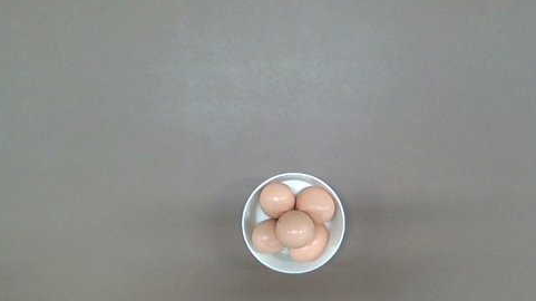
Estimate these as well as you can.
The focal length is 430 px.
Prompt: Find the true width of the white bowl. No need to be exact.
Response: ~5 inches

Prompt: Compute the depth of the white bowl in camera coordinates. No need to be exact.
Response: ~20 inches

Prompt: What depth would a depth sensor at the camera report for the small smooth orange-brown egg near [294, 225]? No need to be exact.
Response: ~18 inches

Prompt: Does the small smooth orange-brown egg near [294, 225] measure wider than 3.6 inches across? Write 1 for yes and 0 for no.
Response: 0

